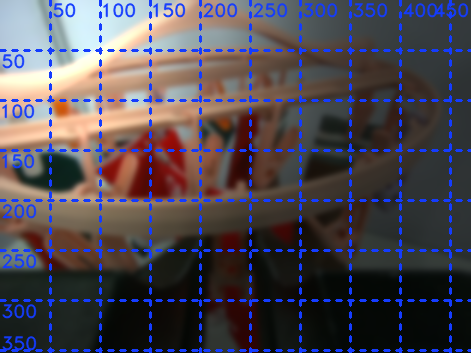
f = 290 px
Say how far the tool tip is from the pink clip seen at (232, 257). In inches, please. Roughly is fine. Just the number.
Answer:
1
